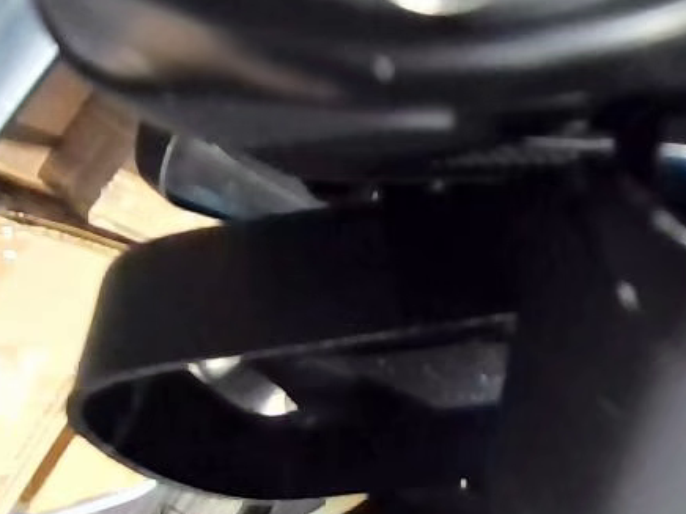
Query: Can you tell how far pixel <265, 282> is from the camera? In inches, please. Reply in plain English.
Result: Seen from the camera, pixel <265, 282> lies at a depth of 4.0 inches.
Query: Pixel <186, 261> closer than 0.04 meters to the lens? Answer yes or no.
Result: no
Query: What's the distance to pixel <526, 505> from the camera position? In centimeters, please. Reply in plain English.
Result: Pixel <526, 505> lies at roughly 6.1 centimeters from the camera.
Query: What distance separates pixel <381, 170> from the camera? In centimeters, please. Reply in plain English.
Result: The distance between the lens and pixel <381, 170> is 7.2 centimeters.
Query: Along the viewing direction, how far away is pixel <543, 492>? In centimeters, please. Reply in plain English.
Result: Pixel <543, 492> sits 5.8 centimeters from the camera.
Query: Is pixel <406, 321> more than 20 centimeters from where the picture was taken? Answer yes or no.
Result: no
